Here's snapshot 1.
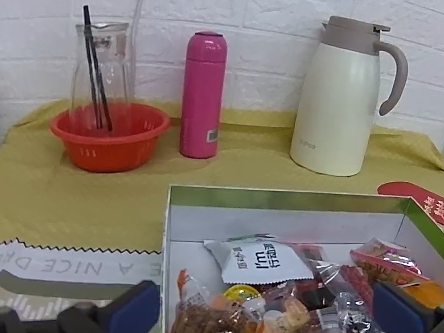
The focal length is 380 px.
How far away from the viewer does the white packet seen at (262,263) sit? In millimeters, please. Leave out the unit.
330
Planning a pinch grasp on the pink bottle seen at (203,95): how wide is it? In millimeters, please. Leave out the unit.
62
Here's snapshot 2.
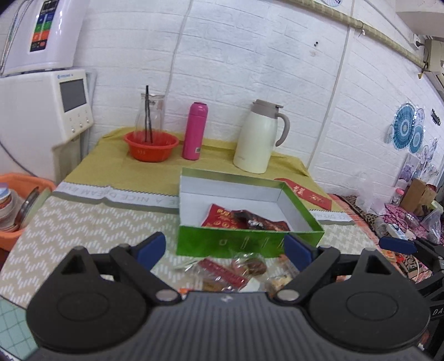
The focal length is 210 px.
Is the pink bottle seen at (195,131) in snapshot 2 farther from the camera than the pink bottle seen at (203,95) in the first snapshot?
yes
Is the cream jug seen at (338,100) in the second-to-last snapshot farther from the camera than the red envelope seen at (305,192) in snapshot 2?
no
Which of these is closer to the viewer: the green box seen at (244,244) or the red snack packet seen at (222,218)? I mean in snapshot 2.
green box
